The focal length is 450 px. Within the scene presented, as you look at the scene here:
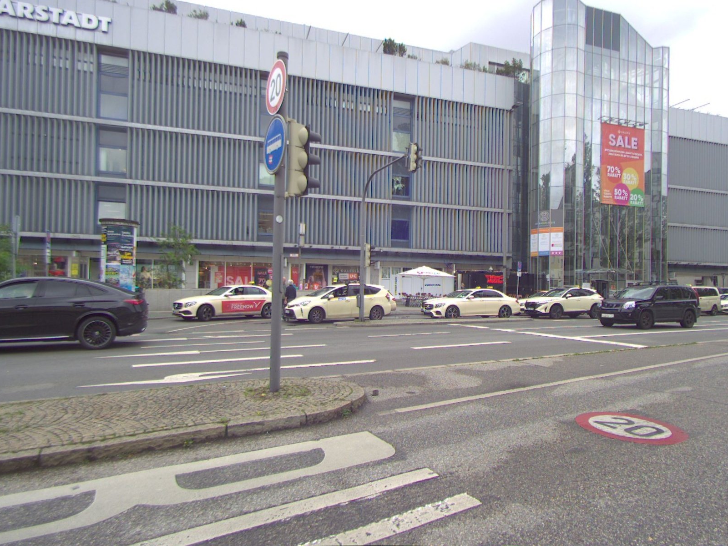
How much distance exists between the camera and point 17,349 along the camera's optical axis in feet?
31.8

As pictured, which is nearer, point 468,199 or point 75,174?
point 75,174

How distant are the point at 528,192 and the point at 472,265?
8.83 m

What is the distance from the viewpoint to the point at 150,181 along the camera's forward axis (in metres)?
33.2

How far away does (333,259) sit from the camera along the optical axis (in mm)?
38936

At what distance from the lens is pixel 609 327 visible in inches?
608

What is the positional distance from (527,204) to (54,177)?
121ft

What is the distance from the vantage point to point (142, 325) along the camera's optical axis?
10645mm

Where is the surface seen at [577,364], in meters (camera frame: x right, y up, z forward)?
(3.64, -1.49, 7.52)

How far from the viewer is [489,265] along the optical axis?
3643cm

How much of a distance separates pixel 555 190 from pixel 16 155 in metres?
40.5

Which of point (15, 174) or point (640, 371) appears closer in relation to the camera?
point (640, 371)

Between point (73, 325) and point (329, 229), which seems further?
point (329, 229)

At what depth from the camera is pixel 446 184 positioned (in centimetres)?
4066

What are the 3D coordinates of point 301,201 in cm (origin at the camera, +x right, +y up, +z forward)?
(-503, 556, 3649)

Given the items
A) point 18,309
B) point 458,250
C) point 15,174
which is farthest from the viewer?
point 458,250

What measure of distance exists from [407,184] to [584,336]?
29.0m

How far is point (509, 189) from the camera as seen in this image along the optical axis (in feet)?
138

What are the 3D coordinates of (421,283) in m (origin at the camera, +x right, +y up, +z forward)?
(4.45, -0.79, 34.24)

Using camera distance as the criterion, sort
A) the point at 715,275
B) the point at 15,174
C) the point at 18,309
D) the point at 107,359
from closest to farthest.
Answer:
1. the point at 107,359
2. the point at 18,309
3. the point at 15,174
4. the point at 715,275

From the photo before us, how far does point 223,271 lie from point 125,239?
16.3 metres

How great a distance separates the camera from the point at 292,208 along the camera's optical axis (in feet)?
120

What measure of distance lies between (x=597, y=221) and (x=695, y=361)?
34.2 m
